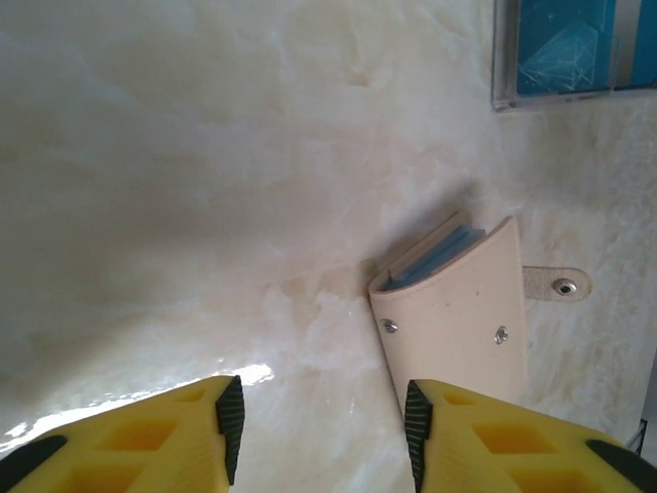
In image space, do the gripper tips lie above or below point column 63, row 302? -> Below
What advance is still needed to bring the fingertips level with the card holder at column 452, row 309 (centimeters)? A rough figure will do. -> ~7 cm
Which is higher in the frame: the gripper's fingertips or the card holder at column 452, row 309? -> The card holder at column 452, row 309
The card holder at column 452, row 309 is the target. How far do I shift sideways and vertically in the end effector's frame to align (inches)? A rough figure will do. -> Right: 2 in, then down: 1 in
